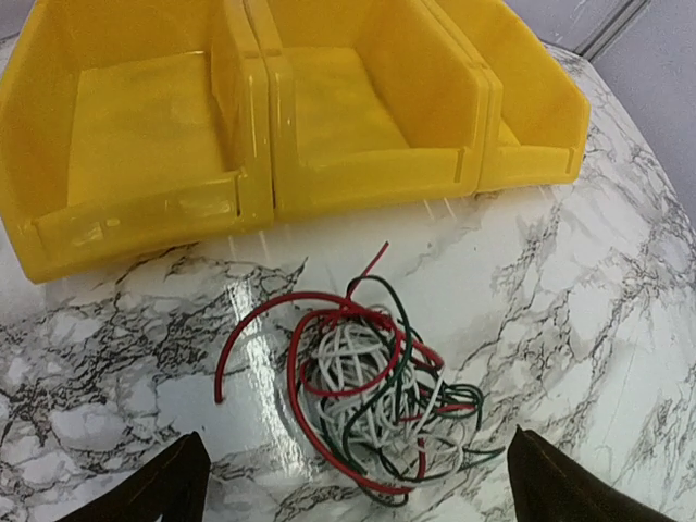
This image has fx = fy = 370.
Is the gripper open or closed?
It is open.
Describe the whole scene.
A tangled bundle of red, white and dark green wires or cords lies on a surface with a white and grey marble pattern. Behind it stands a row of yellow plastic bins that look empty. The dark tips of a gripper show at the bottom of the view.
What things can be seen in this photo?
There are three yellow bins, a tangle of colored wires or cords, a marble-patterned table and two dark gripper fingers.
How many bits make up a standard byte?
Eight bits.
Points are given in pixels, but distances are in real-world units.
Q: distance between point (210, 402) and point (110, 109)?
Roughly 19.0 cm.
